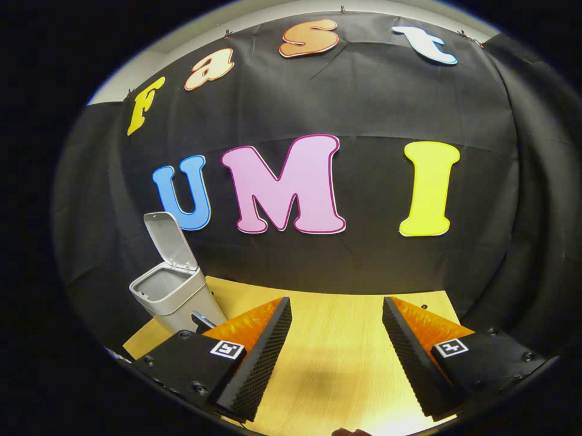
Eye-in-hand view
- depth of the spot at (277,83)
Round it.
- about 42 cm
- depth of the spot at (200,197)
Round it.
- about 62 cm
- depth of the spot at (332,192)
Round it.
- about 48 cm
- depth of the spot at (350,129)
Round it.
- about 41 cm
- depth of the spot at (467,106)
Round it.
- about 28 cm
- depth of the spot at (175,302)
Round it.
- about 39 cm
